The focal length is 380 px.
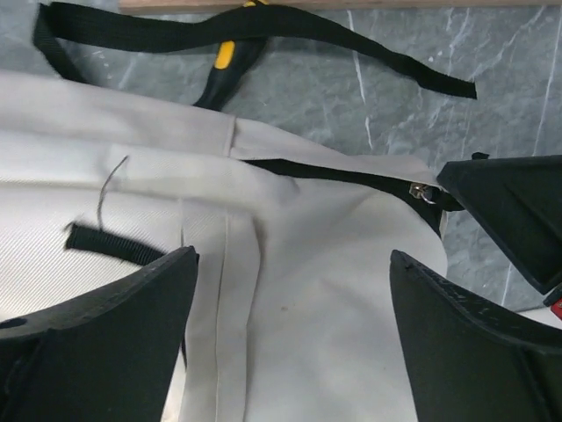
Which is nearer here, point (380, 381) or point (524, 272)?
point (524, 272)

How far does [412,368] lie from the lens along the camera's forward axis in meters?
0.112

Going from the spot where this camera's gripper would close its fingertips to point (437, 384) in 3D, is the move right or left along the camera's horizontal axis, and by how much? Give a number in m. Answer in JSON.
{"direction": "right", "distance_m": 0.034}

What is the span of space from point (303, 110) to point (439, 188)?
14.3 centimetres

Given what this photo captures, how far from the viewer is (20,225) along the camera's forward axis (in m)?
0.182

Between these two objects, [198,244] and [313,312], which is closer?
[198,244]

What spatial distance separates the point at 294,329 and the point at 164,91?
20.9cm

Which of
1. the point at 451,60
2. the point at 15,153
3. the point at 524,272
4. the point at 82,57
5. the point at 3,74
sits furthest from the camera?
the point at 451,60

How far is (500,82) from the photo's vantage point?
13.31 inches

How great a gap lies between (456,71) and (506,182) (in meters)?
0.195

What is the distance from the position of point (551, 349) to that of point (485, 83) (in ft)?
1.153

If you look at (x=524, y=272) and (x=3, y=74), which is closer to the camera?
(x=524, y=272)

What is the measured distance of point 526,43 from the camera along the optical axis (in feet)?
1.115

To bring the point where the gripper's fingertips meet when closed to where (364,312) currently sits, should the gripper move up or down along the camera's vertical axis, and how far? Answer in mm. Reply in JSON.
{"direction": "down", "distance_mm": 43}

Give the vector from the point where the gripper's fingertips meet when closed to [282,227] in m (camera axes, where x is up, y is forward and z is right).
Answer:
(0.009, 0.062, -0.004)

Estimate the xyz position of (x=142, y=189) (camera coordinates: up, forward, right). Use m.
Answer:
(0.011, 0.197, -0.070)

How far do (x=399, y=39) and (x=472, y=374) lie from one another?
32.1 cm

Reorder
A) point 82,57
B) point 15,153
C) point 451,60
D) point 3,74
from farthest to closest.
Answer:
point 451,60 → point 82,57 → point 3,74 → point 15,153

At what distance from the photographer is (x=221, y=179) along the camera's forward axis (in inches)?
8.06

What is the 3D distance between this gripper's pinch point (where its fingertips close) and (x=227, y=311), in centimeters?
6.2

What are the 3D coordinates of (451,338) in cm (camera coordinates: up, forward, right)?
(-2.8, 8.1, 3.8)

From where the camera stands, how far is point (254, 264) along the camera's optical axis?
0.651 feet

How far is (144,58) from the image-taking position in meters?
0.301

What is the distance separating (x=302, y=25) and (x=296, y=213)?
15.5 cm

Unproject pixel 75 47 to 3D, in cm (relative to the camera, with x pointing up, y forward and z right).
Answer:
(12.3, 29.6, -15.5)

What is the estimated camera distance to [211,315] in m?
0.187

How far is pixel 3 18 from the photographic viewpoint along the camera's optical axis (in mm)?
289
